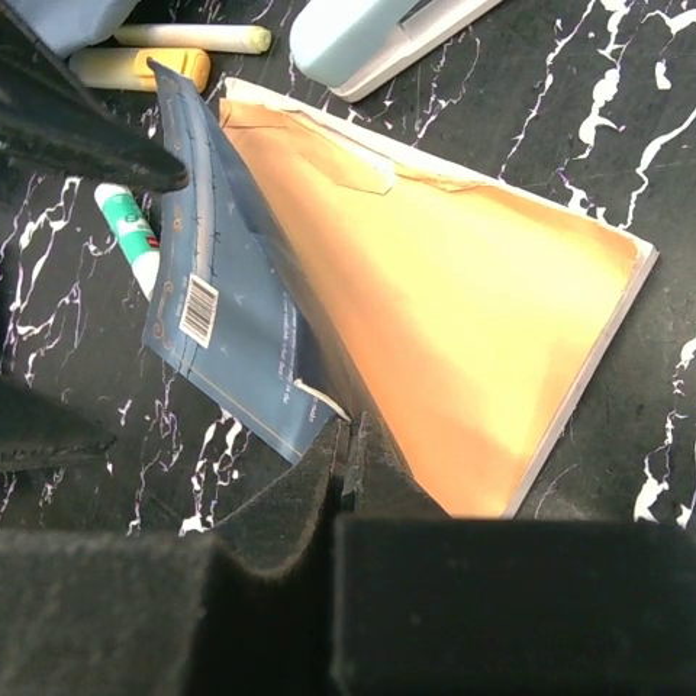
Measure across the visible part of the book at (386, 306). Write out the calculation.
Real size: about 11.3 cm
Edges: (345, 409), (445, 160)
Apparent size = sqrt((445 - 345)^2 + (409 - 160)^2) = 268 px
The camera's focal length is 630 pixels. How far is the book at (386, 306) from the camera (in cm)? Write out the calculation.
Distance from the camera = focal length * real size / apparent size = 630 * 11.3 / 268 = 26.6 cm
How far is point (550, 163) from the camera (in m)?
0.245
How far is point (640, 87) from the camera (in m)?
0.229
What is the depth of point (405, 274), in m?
0.270
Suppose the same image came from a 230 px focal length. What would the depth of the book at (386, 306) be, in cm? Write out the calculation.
Distance from the camera = focal length * real size / apparent size = 230 * 11.3 / 268 = 9.7 cm
